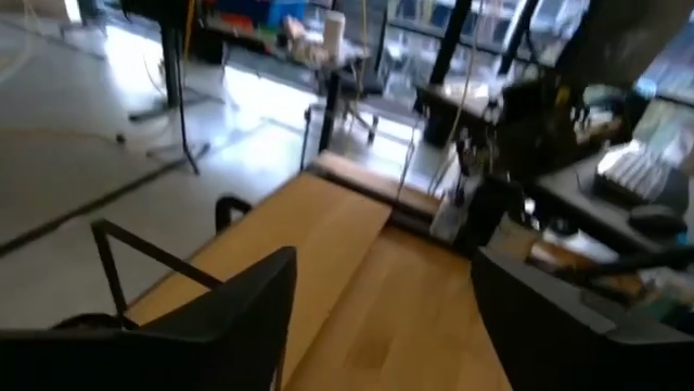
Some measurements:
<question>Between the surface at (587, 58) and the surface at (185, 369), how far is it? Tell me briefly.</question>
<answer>A string stretched from the surface at (185, 369) to the surface at (587, 58) would measure 2.9 ft.</answer>
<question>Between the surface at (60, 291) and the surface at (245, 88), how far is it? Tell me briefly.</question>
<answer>A string stretched from the surface at (245, 88) to the surface at (60, 291) would measure 9.0 ft.</answer>
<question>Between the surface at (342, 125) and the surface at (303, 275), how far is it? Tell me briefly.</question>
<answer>A string stretched from the surface at (303, 275) to the surface at (342, 125) would measure 8.2 ft.</answer>
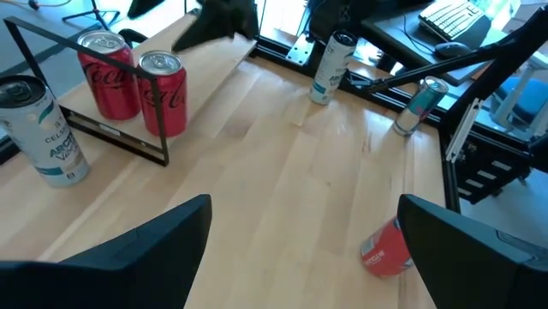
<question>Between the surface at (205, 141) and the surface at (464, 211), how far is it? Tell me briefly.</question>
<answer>A string stretched from the surface at (464, 211) to the surface at (205, 141) would measure 6.0 ft.</answer>
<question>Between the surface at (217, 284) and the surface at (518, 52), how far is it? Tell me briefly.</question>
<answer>A string stretched from the surface at (518, 52) to the surface at (217, 284) would measure 2.3 ft.</answer>
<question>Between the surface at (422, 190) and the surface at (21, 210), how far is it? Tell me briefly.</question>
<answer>A string stretched from the surface at (21, 210) to the surface at (422, 190) would measure 2.2 ft.</answer>
